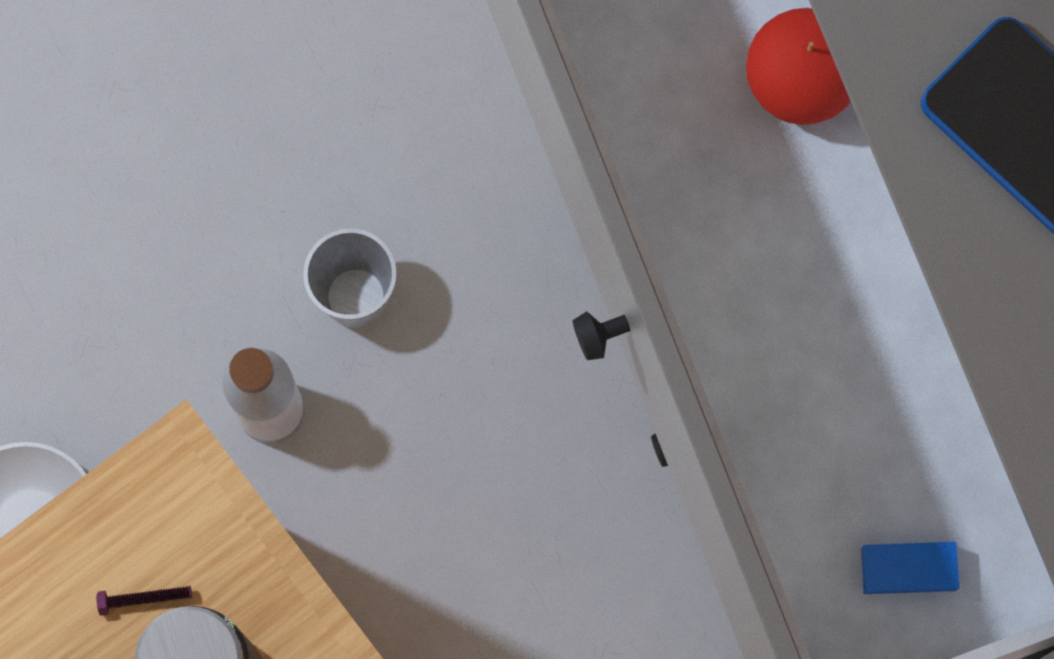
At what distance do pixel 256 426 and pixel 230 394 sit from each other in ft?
0.174

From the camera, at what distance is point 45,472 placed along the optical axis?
2.113 meters

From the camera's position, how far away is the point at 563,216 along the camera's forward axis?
2.164m

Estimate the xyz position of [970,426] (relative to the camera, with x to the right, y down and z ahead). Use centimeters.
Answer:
(25.4, 5.5, 162.8)

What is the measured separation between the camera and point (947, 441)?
1626 mm

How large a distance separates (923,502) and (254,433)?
637 millimetres

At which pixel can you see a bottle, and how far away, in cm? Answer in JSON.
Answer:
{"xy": [263, 395], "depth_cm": 199.9}

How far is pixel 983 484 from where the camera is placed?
63.79 inches

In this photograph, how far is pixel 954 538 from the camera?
5.294 ft

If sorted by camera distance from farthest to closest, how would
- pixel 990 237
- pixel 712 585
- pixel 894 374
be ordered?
pixel 712 585 → pixel 894 374 → pixel 990 237

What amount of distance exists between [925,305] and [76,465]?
0.731 metres

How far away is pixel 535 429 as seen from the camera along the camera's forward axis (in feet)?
6.982

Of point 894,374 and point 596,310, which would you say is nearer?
point 894,374

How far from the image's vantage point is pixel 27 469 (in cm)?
211.3

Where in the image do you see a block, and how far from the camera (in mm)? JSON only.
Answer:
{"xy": [910, 567], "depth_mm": 1597}

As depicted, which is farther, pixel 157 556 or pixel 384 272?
pixel 384 272

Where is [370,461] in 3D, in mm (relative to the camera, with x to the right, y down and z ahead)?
(-117, 99, 2123)

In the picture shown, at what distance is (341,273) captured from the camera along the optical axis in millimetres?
2150
